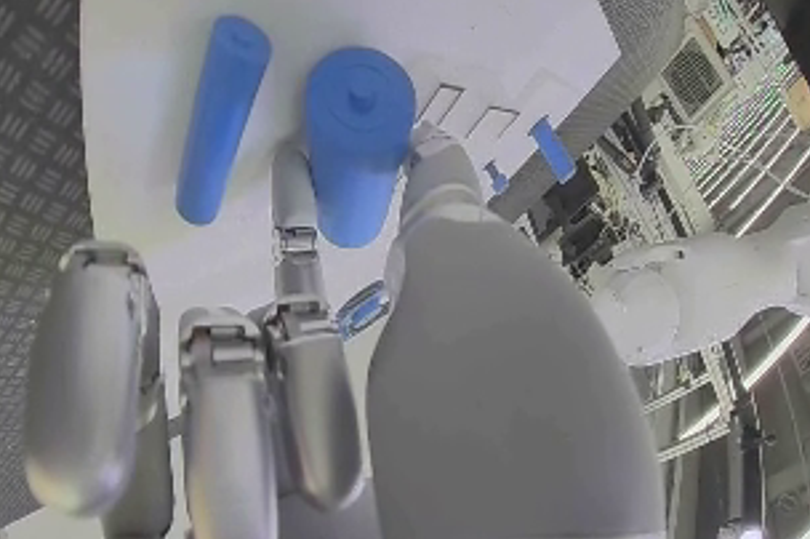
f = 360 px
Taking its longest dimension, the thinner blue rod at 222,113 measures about 2 in.
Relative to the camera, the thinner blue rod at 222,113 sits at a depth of 3 in.
